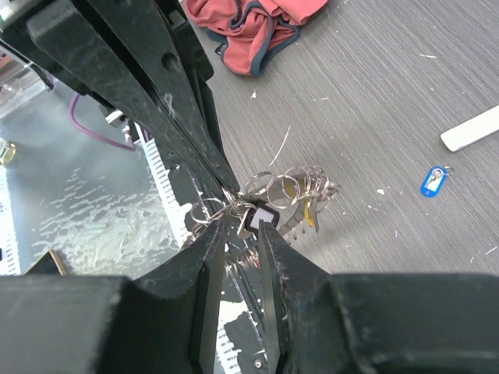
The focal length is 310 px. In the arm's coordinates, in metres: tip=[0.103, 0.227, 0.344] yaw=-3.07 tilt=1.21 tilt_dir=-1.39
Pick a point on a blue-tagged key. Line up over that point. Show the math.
Blue-tagged key: pixel (437, 175)
Going straight down, the gripper lands at: (305, 269)
Offset right in the image ~ 0.197 m
Offset up in the image ~ 0.126 m
Image right, in the arm's axes = (cos(yaw), sin(yaw)) = (cos(-3.07), sin(-3.07)) = (-0.997, -0.072)
Image up, in the arm's axes = (-sin(yaw), cos(yaw)) = (0.072, -0.997)
Move = offset right * image right + offset up * image up = 0.197 * (-0.997, -0.072) + 0.126 * (0.072, -0.997) = (-0.187, -0.140) m
Goal = tip + move = (0.103, 0.227) + (-0.187, -0.140) = (-0.084, 0.087) m
Length of the move = sqrt((-0.187)**2 + (-0.140)**2) = 0.234 m
Lined up to begin with (within 0.02 m)? 0.234 >= 0.02, so no
